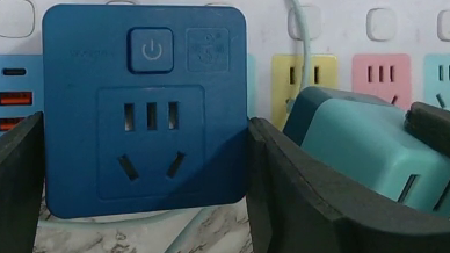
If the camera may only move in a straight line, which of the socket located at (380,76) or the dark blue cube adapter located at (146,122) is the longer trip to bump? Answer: the socket
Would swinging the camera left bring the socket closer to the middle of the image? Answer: no
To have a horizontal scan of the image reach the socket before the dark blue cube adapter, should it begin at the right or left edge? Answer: right
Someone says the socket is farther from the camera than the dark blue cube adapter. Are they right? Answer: yes
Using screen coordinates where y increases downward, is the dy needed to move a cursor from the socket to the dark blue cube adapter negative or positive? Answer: positive
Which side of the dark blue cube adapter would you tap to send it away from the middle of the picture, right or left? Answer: right
